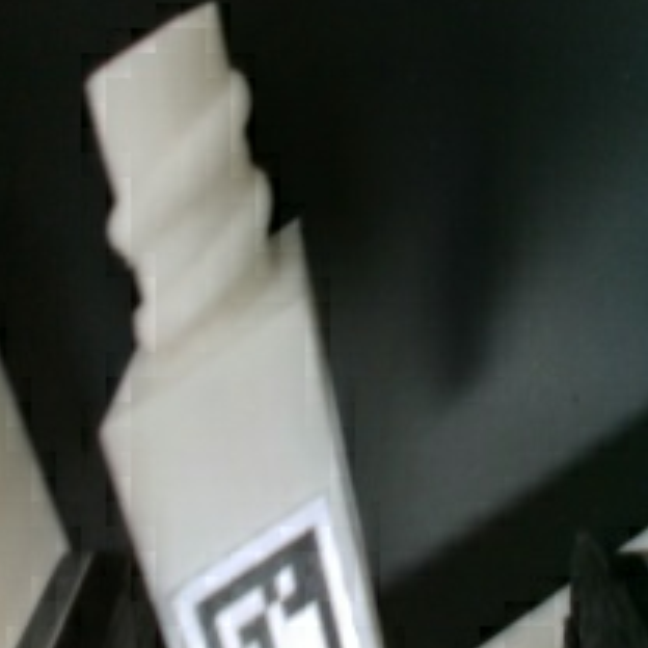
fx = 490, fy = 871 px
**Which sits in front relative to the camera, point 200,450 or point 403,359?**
point 200,450

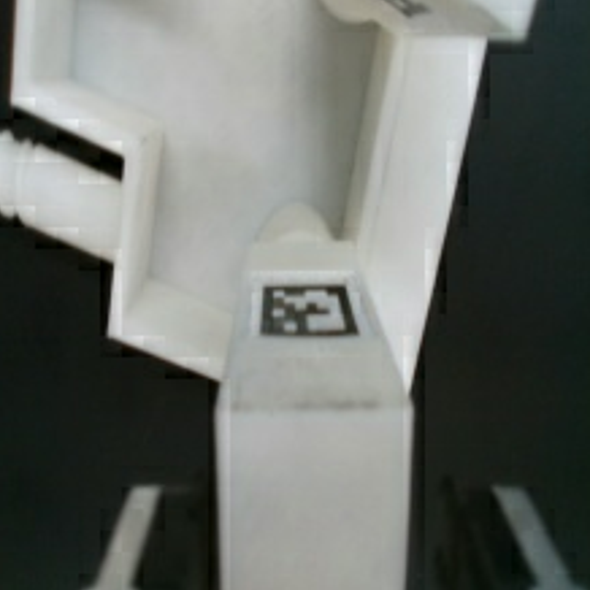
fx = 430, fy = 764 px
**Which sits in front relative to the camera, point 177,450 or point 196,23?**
point 196,23

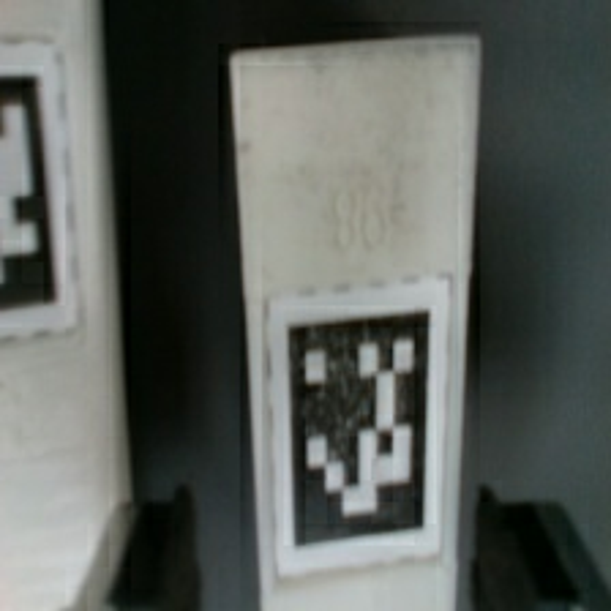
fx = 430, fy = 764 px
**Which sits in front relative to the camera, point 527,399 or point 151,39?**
point 151,39

